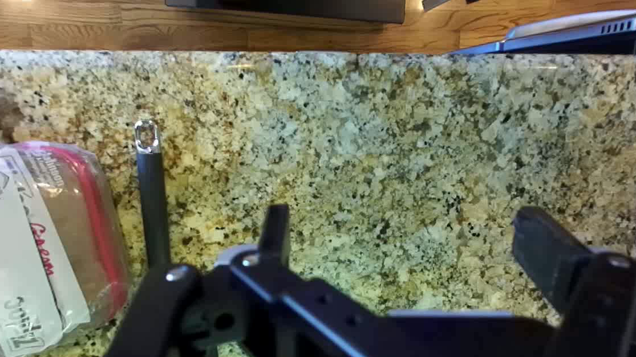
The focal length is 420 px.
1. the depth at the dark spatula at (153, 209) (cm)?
38.9 centimeters
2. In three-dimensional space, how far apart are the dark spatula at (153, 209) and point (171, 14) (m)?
1.055 meters
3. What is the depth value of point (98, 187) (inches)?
14.6 inches
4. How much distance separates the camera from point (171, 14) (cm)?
126.4 centimeters
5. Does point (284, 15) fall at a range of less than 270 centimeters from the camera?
yep
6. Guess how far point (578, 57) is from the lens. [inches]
18.0 inches
